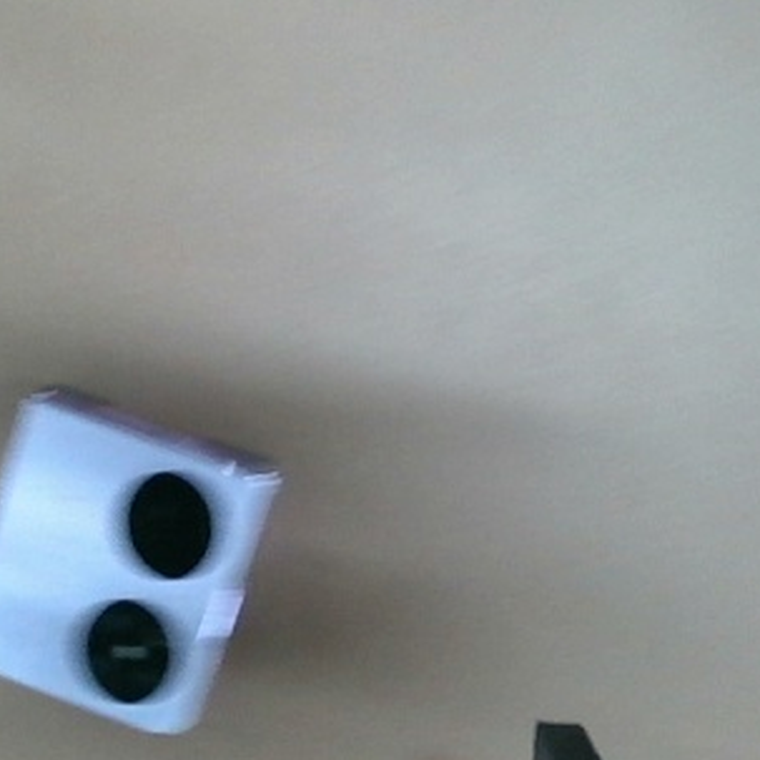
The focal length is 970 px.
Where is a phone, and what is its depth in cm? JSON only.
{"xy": [114, 563], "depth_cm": 27.7}
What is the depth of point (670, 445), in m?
0.283
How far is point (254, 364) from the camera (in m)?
0.292
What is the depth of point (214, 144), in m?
0.287
